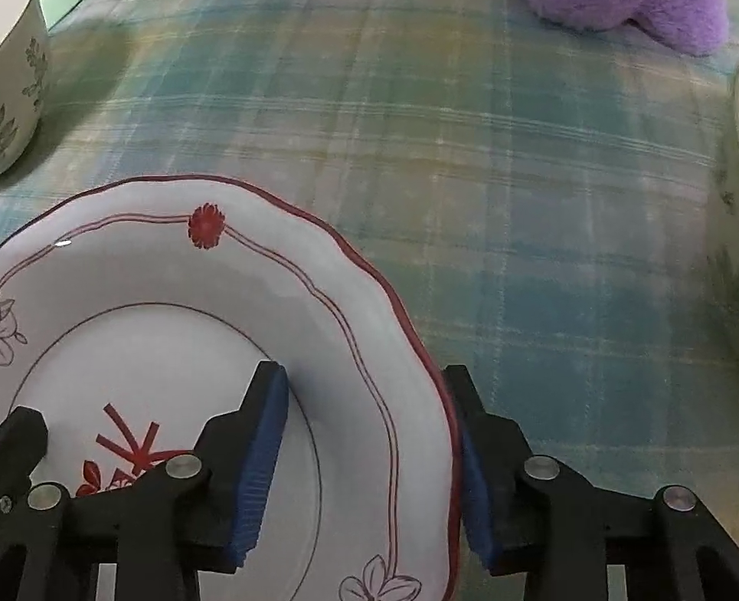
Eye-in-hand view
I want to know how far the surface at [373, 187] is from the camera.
roughly 0.162 m
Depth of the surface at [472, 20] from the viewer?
roughly 0.192 m
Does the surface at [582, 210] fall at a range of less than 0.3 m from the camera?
yes
